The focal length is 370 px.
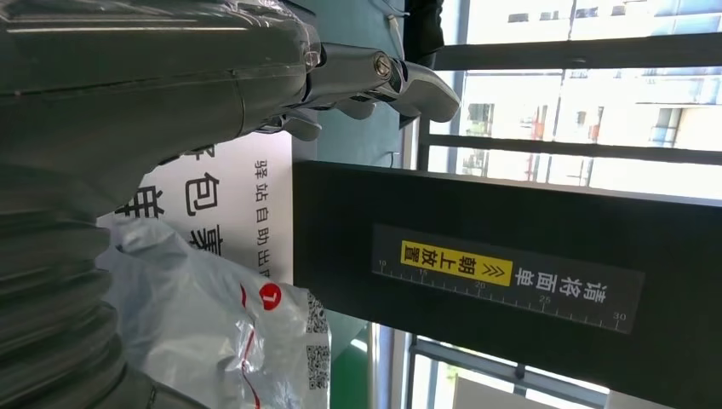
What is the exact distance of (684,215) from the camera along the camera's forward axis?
228mm

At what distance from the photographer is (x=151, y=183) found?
216 millimetres

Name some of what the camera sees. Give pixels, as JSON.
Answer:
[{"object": "column", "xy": [511, 273]}, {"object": "package", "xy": [221, 333]}]
